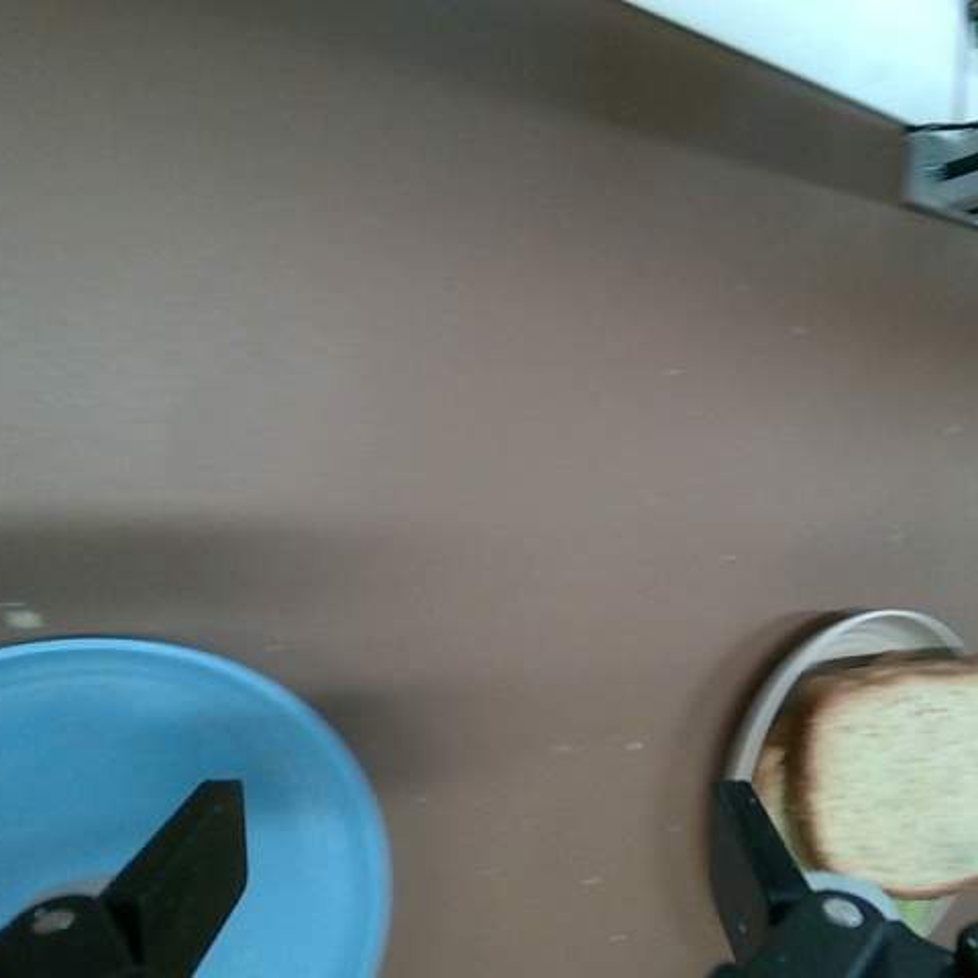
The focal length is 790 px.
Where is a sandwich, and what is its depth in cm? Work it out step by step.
Pixel: (932, 771)
Edges: (886, 658), (921, 898)
Size in the image = sqrt((921 - 886)^2 + (898 - 658)^2) = 243 px
Real size ≈ 11.5 cm
Distance = focal length * real size / size in the image = 790 * 11.5 / 243 = 37.4 cm
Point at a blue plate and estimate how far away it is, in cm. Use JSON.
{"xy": [78, 775], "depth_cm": 25.4}
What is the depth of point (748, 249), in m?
0.387
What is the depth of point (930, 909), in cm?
43.5
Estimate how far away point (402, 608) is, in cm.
31.1
